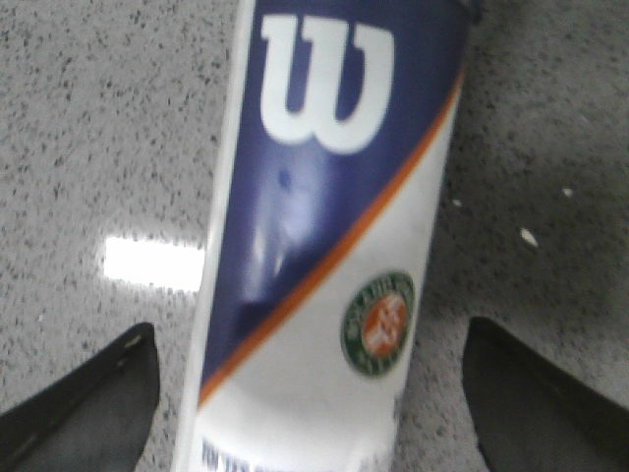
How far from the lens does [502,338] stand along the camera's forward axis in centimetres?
10.2

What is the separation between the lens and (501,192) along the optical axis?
0.625ft

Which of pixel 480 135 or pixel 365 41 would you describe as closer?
pixel 365 41

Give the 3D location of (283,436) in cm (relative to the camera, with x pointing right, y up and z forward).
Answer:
(-0.7, -5.4, 12.4)

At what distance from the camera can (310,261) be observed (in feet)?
0.40

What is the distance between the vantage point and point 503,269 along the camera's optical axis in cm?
19.3

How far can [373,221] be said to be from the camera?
124 millimetres

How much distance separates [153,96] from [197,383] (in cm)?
12.3

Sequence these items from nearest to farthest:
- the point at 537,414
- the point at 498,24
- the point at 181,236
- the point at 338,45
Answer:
the point at 537,414 → the point at 338,45 → the point at 498,24 → the point at 181,236

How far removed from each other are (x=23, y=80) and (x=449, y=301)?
201 mm

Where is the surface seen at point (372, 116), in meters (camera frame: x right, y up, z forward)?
(0.015, 0.027, 0.120)

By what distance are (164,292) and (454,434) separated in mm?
135

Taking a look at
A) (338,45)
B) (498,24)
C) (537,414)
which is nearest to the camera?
(537,414)

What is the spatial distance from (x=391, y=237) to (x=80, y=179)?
0.480ft

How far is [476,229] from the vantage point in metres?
0.19

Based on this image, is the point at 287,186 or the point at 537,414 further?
the point at 287,186

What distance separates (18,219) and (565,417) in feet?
0.72

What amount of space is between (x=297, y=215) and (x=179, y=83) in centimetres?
11.0

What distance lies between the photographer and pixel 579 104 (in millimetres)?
185

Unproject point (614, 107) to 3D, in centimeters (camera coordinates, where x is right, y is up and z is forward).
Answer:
(11.4, 4.4, 18.4)

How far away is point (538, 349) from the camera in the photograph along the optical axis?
195 mm

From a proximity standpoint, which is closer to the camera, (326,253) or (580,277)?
(326,253)

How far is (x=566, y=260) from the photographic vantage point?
0.19 m
